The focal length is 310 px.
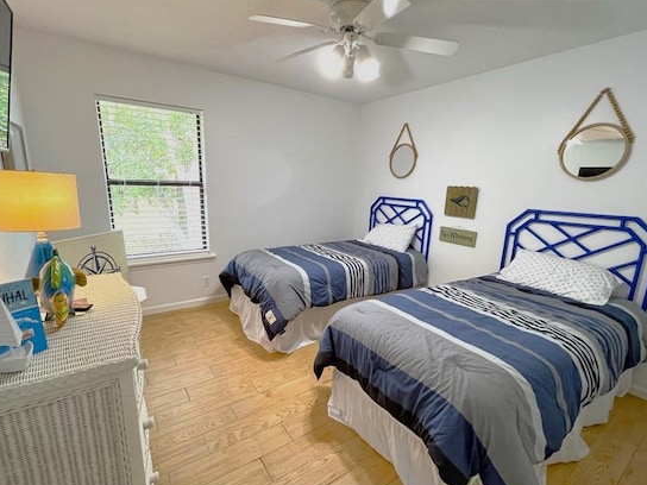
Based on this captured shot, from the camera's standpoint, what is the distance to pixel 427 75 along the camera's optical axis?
2.97 metres

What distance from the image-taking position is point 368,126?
411cm

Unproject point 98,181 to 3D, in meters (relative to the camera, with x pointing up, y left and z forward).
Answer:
(0.54, 2.01, 2.74)

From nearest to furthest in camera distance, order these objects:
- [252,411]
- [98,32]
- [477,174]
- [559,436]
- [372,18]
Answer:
[559,436] < [372,18] < [252,411] < [98,32] < [477,174]

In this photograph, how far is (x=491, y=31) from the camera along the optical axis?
6.95 feet

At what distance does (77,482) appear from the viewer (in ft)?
2.91

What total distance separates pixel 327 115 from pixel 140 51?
202cm

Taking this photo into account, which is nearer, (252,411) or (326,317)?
(252,411)

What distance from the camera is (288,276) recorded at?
2.49 meters

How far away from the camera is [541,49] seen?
2.36 m

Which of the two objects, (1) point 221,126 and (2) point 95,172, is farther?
(1) point 221,126

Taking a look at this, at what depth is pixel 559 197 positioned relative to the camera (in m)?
2.46

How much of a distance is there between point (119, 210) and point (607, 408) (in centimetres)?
407

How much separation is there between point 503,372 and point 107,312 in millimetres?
1590

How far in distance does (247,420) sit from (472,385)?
1315 mm

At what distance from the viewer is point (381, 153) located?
3.95 metres

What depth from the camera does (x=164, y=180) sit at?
308 centimetres

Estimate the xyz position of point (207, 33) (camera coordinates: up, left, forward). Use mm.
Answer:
(1513, 846, 2289)

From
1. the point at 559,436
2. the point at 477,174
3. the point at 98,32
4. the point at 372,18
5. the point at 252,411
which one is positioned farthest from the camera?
the point at 477,174

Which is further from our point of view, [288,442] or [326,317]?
[326,317]

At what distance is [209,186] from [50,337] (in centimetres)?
244

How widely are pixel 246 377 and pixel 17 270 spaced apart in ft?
4.88

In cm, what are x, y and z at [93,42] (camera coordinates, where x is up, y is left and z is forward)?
(161, 186, 254)
